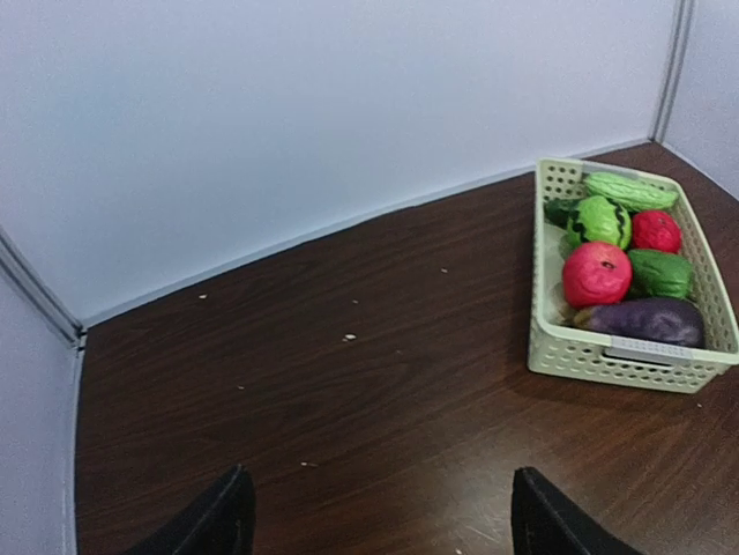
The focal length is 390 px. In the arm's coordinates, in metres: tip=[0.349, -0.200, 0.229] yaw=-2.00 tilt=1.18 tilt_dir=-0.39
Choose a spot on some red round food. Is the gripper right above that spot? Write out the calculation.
Red round food: pixel (596, 272)
Where the gripper would land: (410, 551)
Error right in the picture ≈ 0.197 m
Error up in the picture ≈ 0.221 m
Picture right, in the arm's axes = (cos(yaw), sin(yaw)) = (cos(-2.00), sin(-2.00)) = (-0.416, -0.909)
Picture up, in the arm's axes = (-sin(yaw), cos(yaw)) = (0.909, -0.416)
Move = error right · picture right + error up · picture up = 0.197 · (-0.416, -0.909) + 0.221 · (0.909, -0.416) = (0.119, -0.271) m
New position = tip + move = (0.349, -0.200) + (0.119, -0.271) = (0.468, -0.471) m
Length of the move = √(0.119² + (-0.271)²) = 0.296 m
Lined up (within 0.02 m)? 0.296 ≥ 0.02, so no
